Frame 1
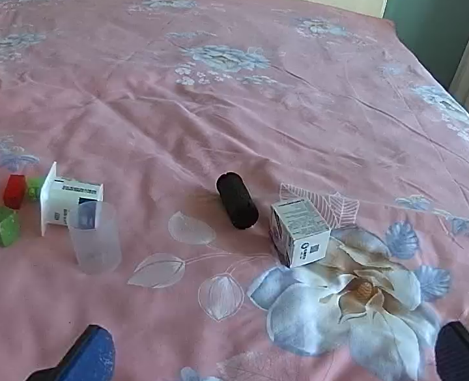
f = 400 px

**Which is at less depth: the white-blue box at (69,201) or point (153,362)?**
point (153,362)

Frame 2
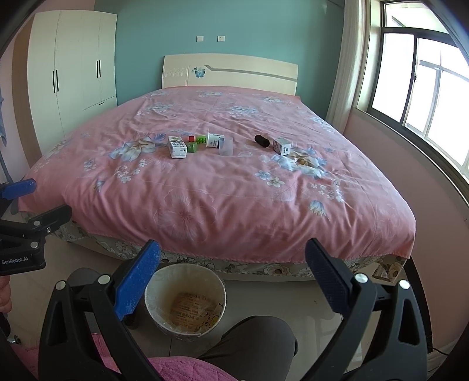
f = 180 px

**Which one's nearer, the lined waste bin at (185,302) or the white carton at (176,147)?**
the white carton

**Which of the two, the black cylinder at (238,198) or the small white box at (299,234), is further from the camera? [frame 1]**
the black cylinder

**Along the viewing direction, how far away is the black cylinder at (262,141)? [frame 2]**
roughly 67.0 cm

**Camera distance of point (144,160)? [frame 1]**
roughly 53.3 cm

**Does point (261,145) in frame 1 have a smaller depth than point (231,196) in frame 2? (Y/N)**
N

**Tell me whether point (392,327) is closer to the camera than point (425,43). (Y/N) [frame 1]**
Y

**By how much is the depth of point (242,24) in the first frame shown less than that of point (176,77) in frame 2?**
67.0 cm

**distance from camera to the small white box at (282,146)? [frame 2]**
roughly 60.8 cm

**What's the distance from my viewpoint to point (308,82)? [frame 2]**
roughly 198.1 cm

